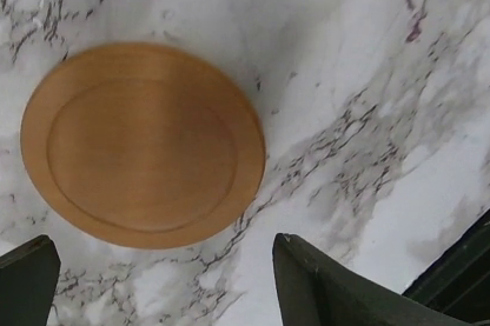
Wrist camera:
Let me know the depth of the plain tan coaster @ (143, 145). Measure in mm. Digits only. 167
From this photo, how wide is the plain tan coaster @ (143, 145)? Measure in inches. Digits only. 3.5
